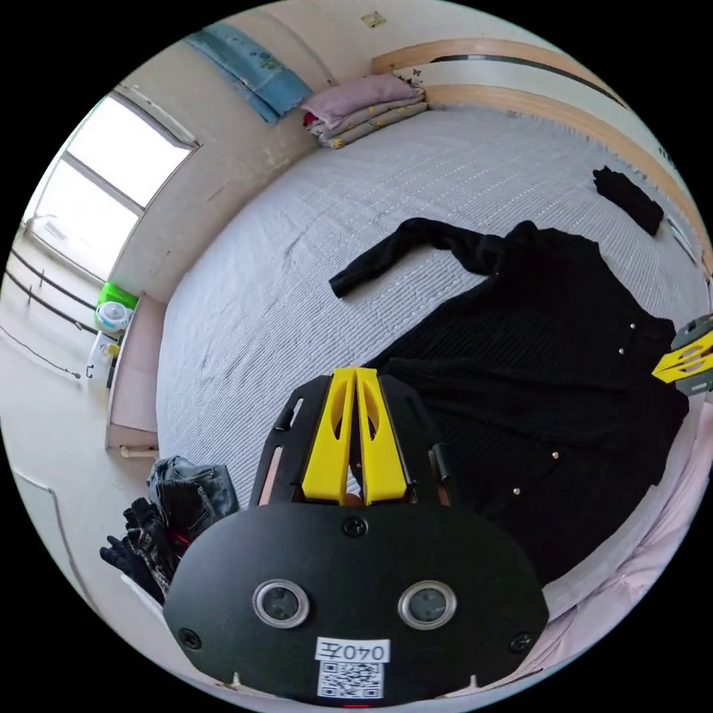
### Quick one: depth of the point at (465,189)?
Close to 12.9 inches.

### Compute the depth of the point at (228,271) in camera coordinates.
27.0 inches.

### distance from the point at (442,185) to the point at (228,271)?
About 31.0 inches, straight-line.

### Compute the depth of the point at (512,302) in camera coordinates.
Approximately 8.8 inches.

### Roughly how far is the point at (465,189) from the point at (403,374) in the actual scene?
The distance is about 17.3 inches.

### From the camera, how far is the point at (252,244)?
Around 26.2 inches.

